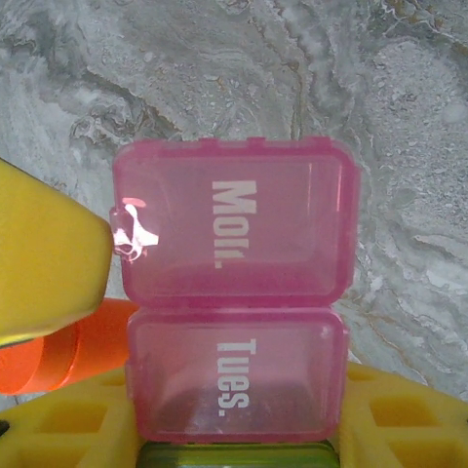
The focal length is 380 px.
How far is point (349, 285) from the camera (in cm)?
6.5
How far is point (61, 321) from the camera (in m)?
0.064
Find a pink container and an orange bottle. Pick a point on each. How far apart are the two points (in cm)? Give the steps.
Pink container: pixel (223, 374), depth ≈ 6.8 cm
Orange bottle: pixel (89, 348), depth ≈ 19.8 cm
Difference in the image plane ≈ 8.1 cm
Depth difference = 19.8 - 6.8 = 13.0 cm
Straight-line distance = √(difference in the image plane² + depth difference²) = √(8.1² + 13.0²) = 15.3 cm
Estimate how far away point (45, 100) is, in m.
0.420
